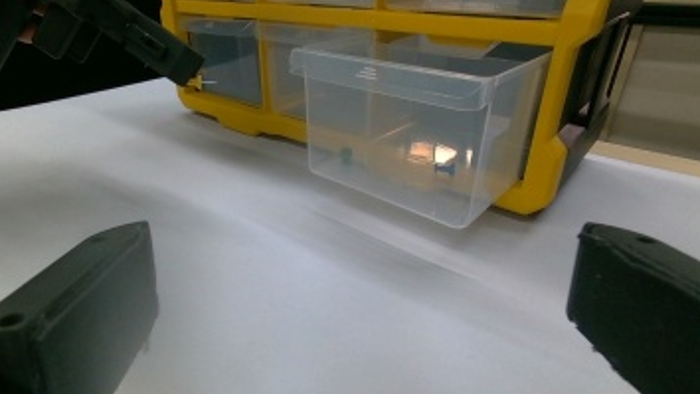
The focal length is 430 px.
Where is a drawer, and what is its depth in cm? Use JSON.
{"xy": [418, 139], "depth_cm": 22.6}
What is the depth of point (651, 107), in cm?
110.5
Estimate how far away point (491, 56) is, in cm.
25.5
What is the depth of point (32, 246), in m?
0.262
